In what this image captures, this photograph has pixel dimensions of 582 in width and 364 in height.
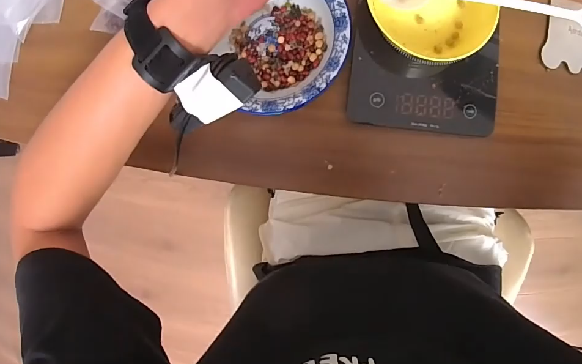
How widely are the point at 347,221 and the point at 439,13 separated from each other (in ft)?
0.90

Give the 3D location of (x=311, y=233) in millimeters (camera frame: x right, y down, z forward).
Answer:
(25, 66, 481)

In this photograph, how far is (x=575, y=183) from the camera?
0.33m

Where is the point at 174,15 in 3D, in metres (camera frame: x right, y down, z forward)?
(-0.075, -0.100, 0.209)

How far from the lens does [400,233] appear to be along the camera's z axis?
1.496 ft

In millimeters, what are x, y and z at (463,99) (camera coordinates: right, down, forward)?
(159, -74, 316)

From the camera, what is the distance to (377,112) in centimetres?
33.0

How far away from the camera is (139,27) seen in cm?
21.4

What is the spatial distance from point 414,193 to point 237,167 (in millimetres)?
175

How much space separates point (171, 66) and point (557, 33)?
38.0 cm

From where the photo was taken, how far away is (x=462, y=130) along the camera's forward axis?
32.6 cm

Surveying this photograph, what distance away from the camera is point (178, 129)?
0.890ft

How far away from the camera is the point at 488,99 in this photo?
313 mm

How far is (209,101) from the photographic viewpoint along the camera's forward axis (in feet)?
0.83

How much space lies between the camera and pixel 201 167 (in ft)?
1.25
